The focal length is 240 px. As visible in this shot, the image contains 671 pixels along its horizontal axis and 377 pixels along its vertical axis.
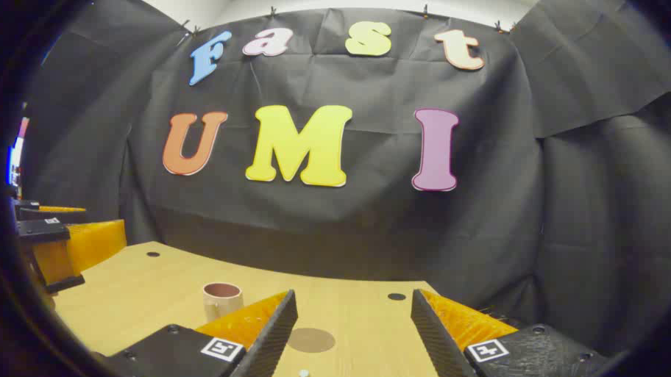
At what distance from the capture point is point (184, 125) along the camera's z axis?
0.88m

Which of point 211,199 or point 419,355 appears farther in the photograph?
point 211,199

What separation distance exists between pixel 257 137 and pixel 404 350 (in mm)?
857

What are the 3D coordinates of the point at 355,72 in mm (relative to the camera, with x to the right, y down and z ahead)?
(70, -521, 826)

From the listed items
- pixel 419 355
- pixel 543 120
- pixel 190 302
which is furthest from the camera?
pixel 543 120

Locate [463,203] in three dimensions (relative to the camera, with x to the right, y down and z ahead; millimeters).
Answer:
(422, 56, 694)

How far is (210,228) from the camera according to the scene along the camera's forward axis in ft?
2.59

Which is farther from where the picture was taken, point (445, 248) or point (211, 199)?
point (211, 199)

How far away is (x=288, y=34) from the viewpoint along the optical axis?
886mm

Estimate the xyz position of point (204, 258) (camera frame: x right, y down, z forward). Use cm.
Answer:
(-50.9, 29.9, 76.7)

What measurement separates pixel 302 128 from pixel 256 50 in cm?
57.0

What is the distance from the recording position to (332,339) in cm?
37.8

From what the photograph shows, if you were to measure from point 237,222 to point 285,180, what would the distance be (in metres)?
0.24

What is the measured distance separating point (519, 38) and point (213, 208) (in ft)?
5.36

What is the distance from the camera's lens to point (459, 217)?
0.69 meters

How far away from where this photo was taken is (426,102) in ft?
2.46

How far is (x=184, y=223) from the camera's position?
80.2 centimetres

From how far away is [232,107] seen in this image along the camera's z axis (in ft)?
2.83

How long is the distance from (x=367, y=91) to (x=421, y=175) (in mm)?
405

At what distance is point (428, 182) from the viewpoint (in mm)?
705

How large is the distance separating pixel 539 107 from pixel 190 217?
1465mm

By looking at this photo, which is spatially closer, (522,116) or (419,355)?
(419,355)

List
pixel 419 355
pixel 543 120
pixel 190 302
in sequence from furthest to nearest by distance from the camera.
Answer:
pixel 543 120, pixel 190 302, pixel 419 355
